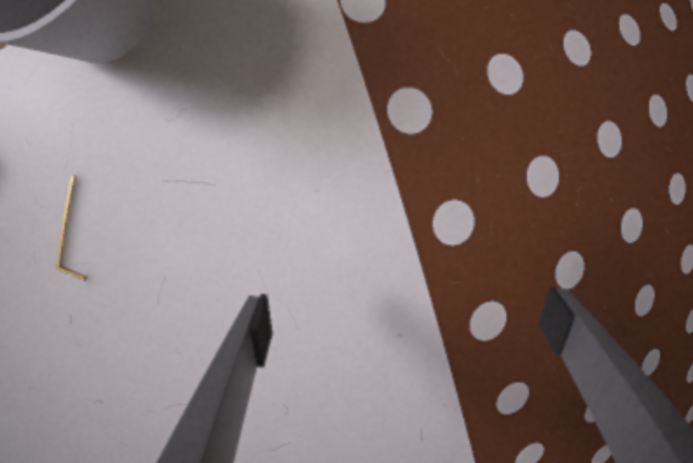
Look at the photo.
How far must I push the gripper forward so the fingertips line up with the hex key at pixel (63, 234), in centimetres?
4.3 cm.
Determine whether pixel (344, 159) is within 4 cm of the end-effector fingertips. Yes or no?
No.
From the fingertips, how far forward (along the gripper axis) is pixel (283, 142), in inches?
3.1 in.
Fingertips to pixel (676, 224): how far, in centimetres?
24.3 cm.
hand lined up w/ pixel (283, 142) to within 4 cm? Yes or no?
No.
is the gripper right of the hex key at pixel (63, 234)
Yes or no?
Yes.
